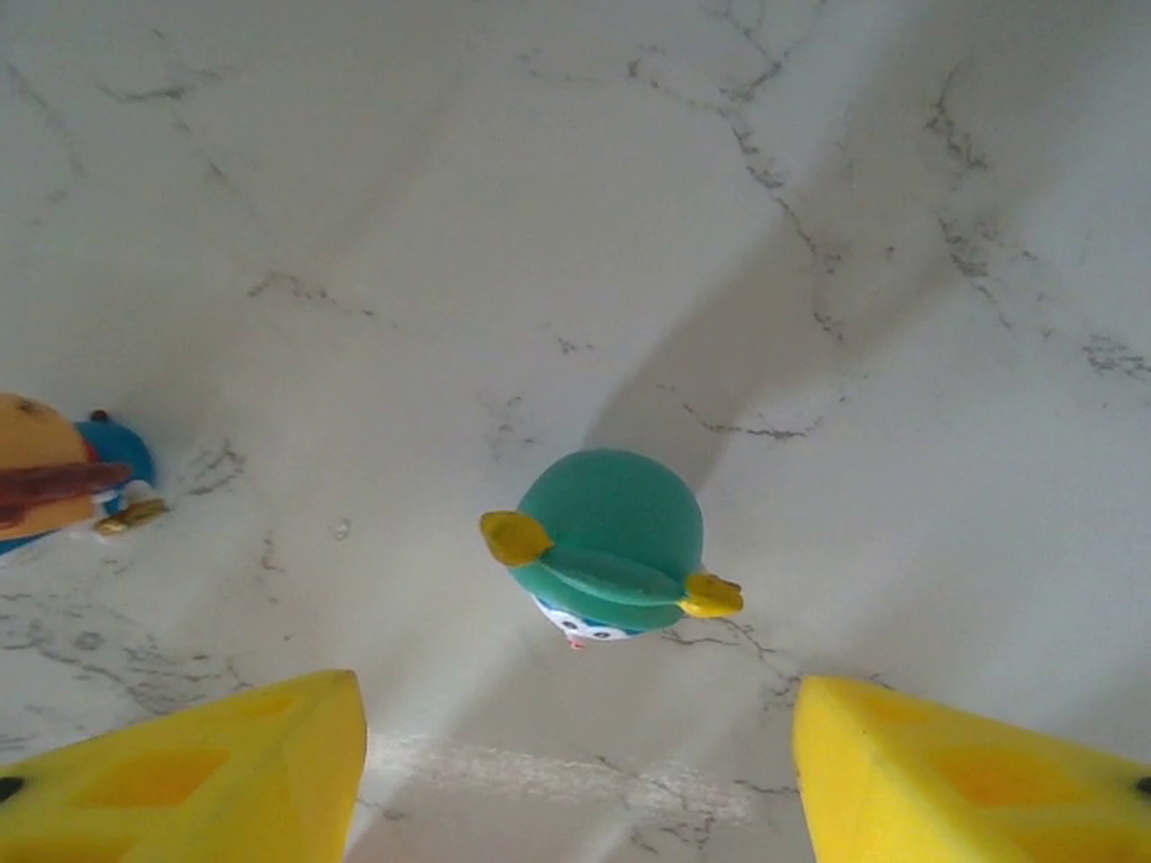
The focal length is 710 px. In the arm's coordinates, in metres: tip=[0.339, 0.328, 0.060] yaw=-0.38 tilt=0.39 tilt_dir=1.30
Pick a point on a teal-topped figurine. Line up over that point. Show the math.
Teal-topped figurine: at (601, 540)
Spot straight below the gripper: (590, 613)
Error right in the picture ≈ 0.002 m
Error up in the picture ≈ 0.021 m
Picture right, in the arm's axes = (cos(yaw), sin(yaw)) = (cos(-0.38), sin(-0.38)) = (0.929, -0.371)
Picture up, in the arm's axes = (-sin(yaw), cos(yaw)) = (0.371, 0.929)
Move = error right · picture right + error up · picture up = 0.002 · (0.929, -0.371) + 0.021 · (0.371, 0.929) = (0.010, 0.019) m
Target = tip + move = (0.339, 0.328) + (0.010, 0.019) = (0.349, 0.347) m
Distance to move = √(0.010² + 0.019²) = 0.021 m
Lined up before the move (within 0.02 m)? 0.021 ≥ 0.02, so no
